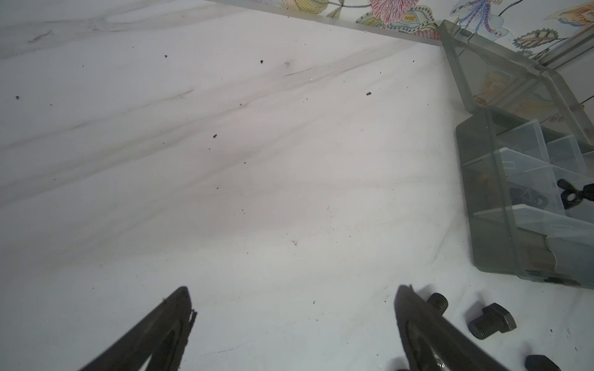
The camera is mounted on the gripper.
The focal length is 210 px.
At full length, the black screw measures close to 1.7 in.
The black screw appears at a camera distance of 8.5 in.
